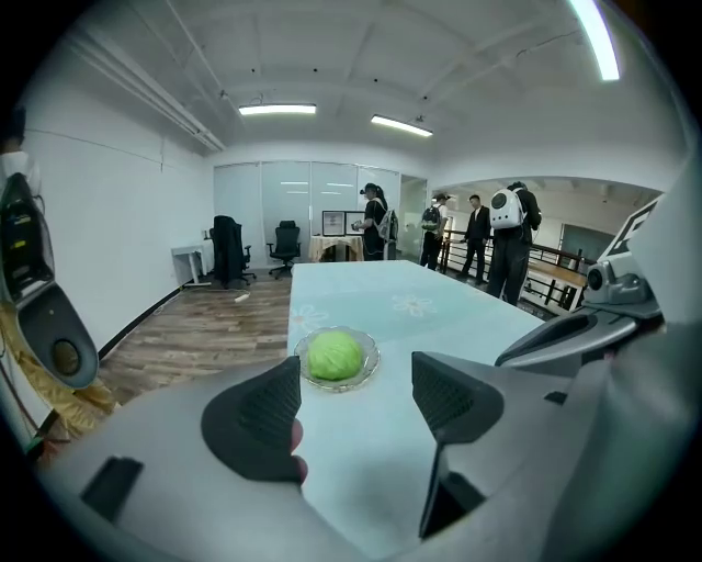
Query: How far into the scene is the dish at [373, 353], counting from the camera in feet? Number only.
Result: 1
Query: How far into the scene is the surface at [448, 240], counting from the camera in feet? Number only.
Result: 12
Query: How far into the scene is the surface at [238, 356], counting from the camera in feet? Number only.
Result: 4
Query: How far into the scene is the surface at [472, 244], counting from the camera in feet? Number only.
Result: 10
Query: How far into the scene is the surface at [225, 298], counting from the camera in feet? Number only.
Result: 7
Query: How far into the scene is the surface at [278, 265], counting from the camera in feet? Number only.
Result: 12
